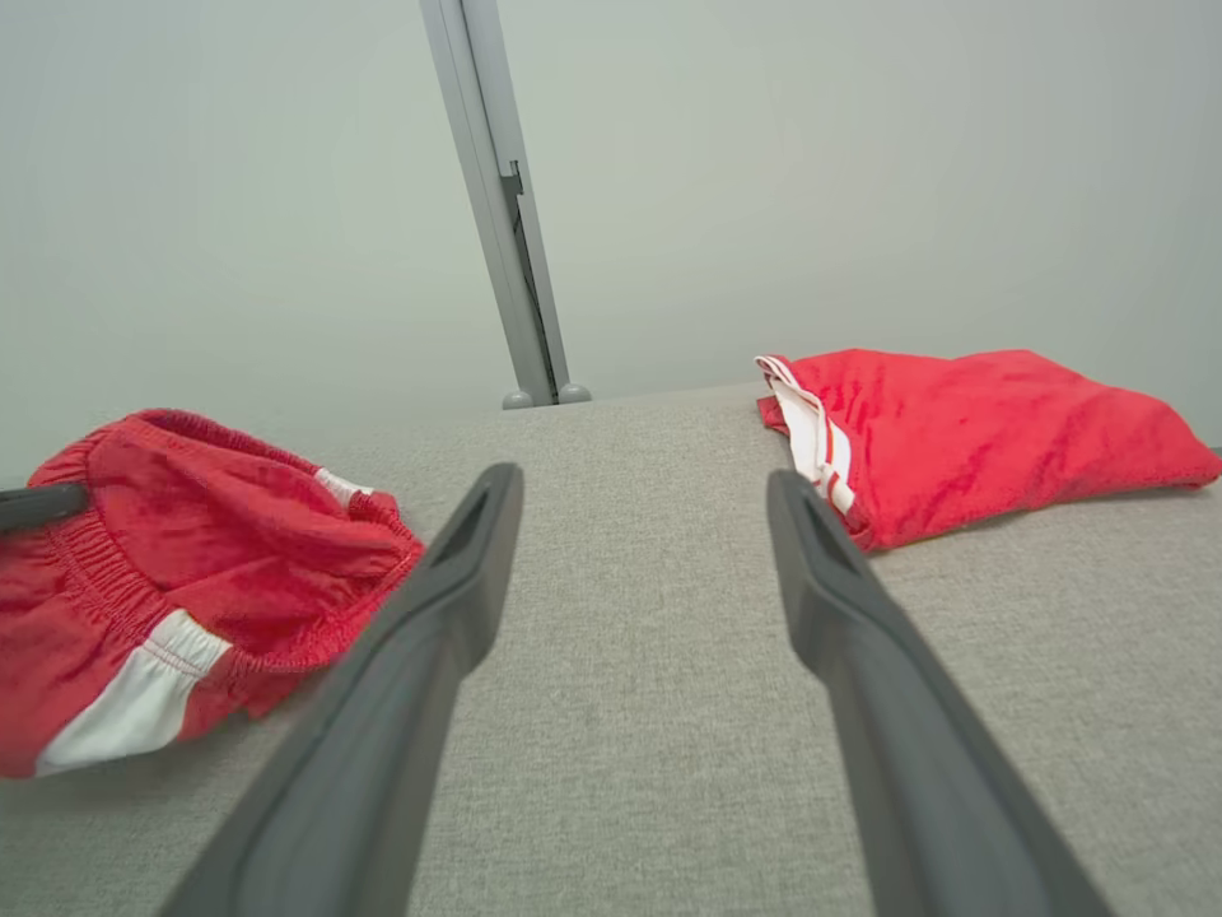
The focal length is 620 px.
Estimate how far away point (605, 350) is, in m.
0.737
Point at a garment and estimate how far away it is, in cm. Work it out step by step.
Position in the image: (941, 443)
Edge pixels: (792, 454), (1188, 427)
Span in pixels = √((1188 - 792)² + (454 - 427)²) = 397 px
Physical span ≈ 20.5 cm
Depth = focal length × physical span / span in pixels = 620 × 20.5 / 397 = 32.0 cm
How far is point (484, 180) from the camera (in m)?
0.634
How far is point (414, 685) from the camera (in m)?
0.067
